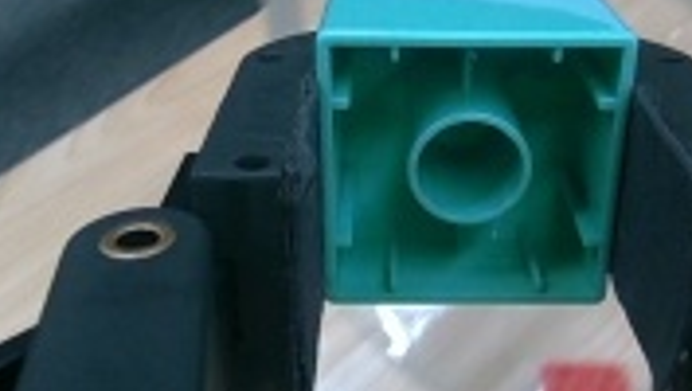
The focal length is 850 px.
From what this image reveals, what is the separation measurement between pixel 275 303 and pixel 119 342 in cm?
2.2

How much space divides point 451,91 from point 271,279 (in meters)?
0.035

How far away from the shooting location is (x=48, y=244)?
39.5 centimetres

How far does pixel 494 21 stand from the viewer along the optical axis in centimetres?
10.0

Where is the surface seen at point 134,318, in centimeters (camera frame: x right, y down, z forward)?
(-1.6, 0.9, 6.8)

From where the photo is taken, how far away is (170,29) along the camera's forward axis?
59.79 inches

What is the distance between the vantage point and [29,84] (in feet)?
4.817

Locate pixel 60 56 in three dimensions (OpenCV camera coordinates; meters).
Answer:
(-0.493, -0.244, 1.503)

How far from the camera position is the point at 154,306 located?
0.069 meters

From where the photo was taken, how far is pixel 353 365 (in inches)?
13.39

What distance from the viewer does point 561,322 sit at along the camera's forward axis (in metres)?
0.341

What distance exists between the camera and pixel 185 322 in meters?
0.067

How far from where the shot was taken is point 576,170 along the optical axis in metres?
0.109

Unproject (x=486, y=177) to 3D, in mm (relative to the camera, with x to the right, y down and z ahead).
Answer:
(18, -2, 105)
